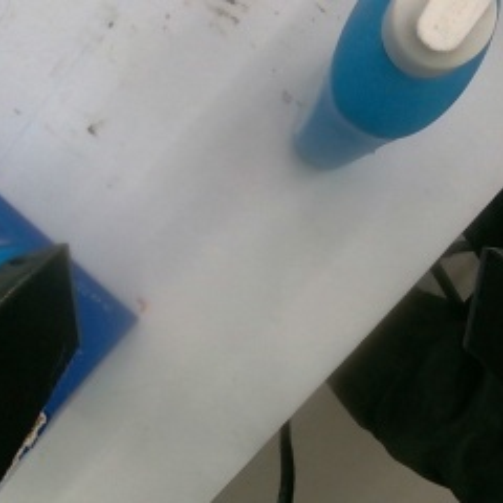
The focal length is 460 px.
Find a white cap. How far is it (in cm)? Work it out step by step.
Pixel: (436, 32)
Endpoints: (384, 38), (489, 38)
Size in the image = 489 − 384 = 105 px
True size ≈ 3.1 cm
Depth = focal length × true size ÷ size in the image = 460 × 3.1 ÷ 105 = 13.6 cm
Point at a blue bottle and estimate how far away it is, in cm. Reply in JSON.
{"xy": [409, 53], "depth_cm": 14.4}
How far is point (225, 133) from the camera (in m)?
0.333
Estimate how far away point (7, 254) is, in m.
0.276
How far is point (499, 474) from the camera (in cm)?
43.3
